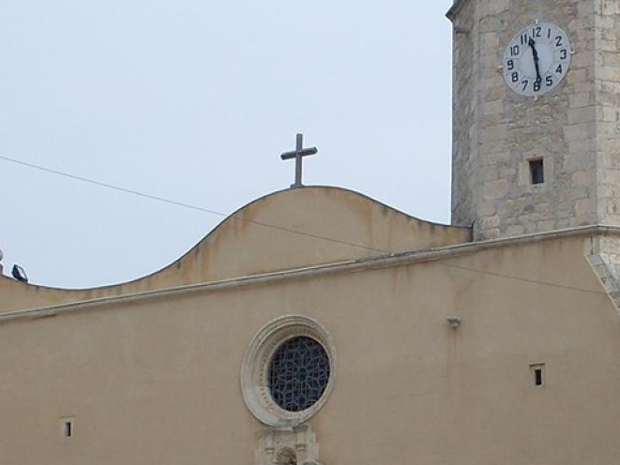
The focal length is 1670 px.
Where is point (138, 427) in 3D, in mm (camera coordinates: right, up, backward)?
(-2758, -3134, -27069)

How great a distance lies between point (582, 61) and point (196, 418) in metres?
8.21

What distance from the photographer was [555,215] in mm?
24298

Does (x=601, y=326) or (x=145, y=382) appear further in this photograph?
(x=145, y=382)

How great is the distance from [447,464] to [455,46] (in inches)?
282

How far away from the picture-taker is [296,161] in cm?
2680

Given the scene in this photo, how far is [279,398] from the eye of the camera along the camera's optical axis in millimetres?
26009

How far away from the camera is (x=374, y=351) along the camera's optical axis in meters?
25.0

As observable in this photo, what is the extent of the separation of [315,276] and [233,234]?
1.91 meters

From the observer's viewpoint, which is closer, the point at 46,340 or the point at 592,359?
the point at 592,359

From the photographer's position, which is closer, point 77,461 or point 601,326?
point 601,326

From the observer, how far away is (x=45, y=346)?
28.7 metres

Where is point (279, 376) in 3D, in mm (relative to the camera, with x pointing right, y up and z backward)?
(-484, -2256, -26219)

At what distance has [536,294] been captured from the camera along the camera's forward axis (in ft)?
77.8

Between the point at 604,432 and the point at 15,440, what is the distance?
10736 mm

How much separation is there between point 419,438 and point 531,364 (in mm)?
2026

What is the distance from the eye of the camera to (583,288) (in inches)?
917

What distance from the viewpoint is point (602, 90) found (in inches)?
962

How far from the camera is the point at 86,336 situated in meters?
28.3

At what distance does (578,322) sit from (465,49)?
552 centimetres

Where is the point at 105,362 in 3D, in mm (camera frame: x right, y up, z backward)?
(-3376, -2151, -27879)
